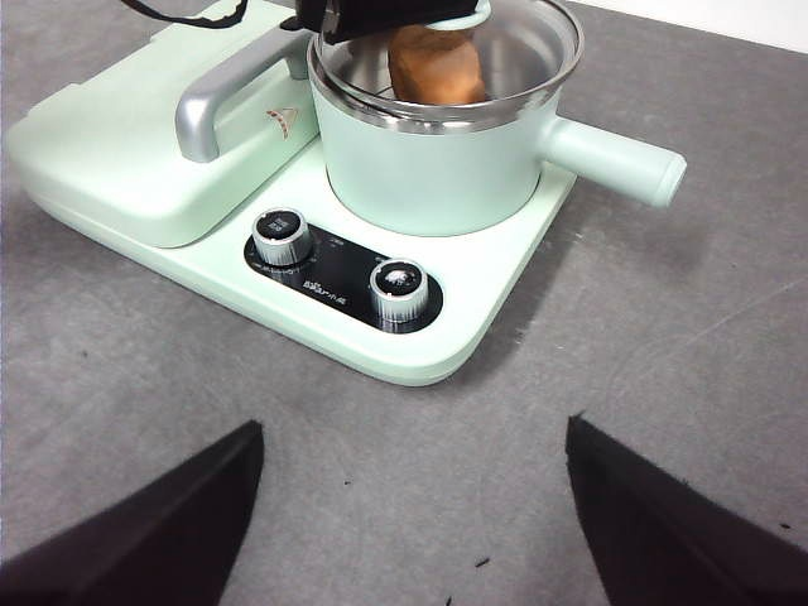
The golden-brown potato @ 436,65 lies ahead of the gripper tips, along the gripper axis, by 10.6 in.
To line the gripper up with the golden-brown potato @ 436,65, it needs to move 0.5 in right.
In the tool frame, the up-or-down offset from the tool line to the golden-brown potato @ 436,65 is 3.2 in up.
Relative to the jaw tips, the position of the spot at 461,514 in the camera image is lower.
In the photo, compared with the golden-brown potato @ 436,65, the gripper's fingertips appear lower.
